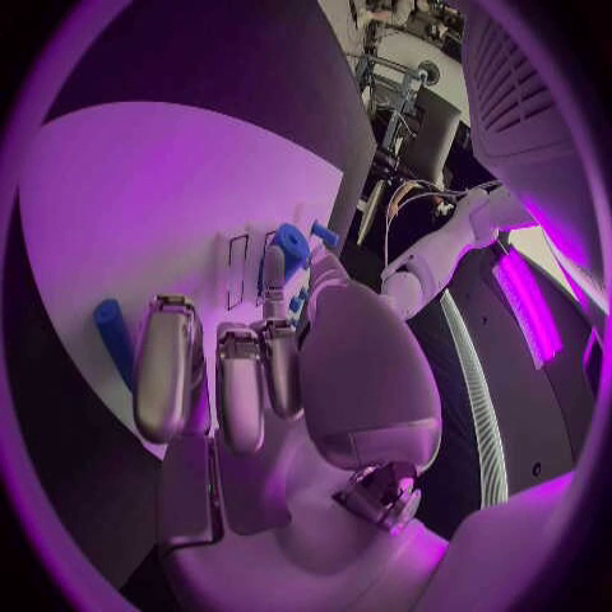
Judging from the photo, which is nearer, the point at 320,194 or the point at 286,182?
the point at 286,182

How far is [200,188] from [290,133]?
0.094m

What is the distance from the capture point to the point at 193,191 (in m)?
0.080

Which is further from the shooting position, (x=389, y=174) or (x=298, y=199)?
(x=389, y=174)

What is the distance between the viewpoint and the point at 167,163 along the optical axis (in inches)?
2.31

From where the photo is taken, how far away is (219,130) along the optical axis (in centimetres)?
7.4

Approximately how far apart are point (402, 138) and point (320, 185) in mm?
1405

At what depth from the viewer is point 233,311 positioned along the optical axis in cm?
17.0

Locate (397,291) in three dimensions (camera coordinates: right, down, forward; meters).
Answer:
(0.196, -0.023, 0.319)

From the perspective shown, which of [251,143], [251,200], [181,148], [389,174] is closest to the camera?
[181,148]

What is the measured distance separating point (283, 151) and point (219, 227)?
0.264 feet

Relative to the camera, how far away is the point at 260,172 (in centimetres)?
12.0

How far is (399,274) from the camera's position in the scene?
0.328 m

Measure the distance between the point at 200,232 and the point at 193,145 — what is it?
0.045m

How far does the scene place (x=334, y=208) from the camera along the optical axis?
34.0cm

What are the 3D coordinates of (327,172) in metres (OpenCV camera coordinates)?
(0.037, -0.156, 0.222)

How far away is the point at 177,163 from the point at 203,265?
6.0 cm

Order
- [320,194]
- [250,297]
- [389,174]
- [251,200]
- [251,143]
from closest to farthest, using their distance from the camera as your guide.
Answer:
[251,143] < [251,200] < [250,297] < [320,194] < [389,174]

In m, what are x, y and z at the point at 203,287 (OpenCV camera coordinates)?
(-0.076, -0.011, 0.120)

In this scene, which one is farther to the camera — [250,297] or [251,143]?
[250,297]

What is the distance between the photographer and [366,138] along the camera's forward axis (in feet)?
1.086

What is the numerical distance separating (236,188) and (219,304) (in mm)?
82

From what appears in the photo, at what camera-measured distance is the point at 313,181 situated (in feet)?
0.651
